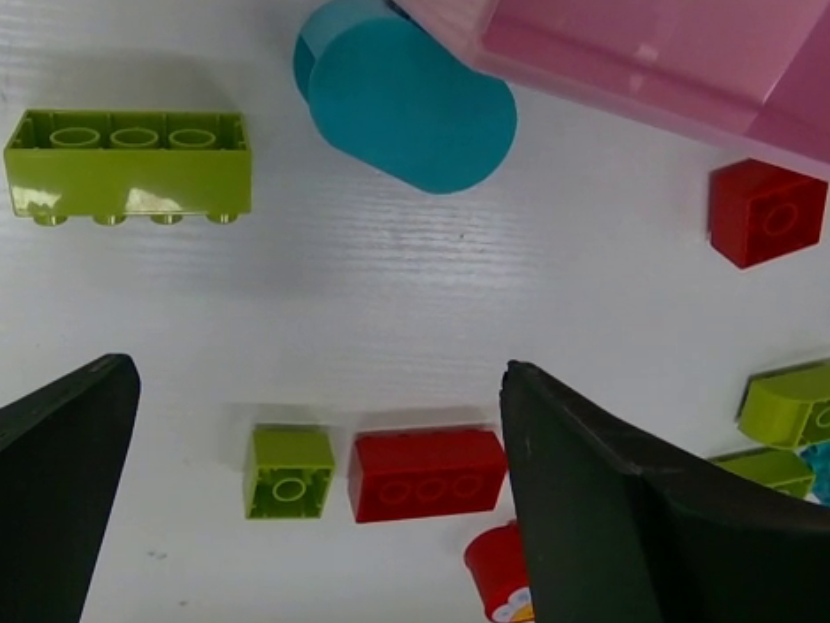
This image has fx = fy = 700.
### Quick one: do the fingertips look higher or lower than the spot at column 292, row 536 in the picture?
In the picture, the fingertips appear higher than the spot at column 292, row 536.

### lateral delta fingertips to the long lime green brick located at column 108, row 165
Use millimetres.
I'd say 55 mm left.

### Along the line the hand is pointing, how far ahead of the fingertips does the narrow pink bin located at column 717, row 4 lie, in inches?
Around 5.1 in to go.

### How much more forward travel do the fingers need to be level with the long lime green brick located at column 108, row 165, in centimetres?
I'd say 5.9 cm.

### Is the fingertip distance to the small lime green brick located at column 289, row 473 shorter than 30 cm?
yes

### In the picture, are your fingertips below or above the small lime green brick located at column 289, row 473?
In the picture, the fingertips are above the small lime green brick located at column 289, row 473.

